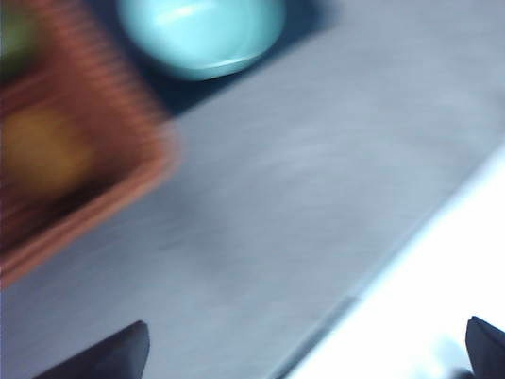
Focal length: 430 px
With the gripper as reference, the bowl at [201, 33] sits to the left.
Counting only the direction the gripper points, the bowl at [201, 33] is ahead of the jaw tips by 0.389 m.
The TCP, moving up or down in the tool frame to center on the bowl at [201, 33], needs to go 0.104 m up.
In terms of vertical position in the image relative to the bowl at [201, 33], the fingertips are further down.
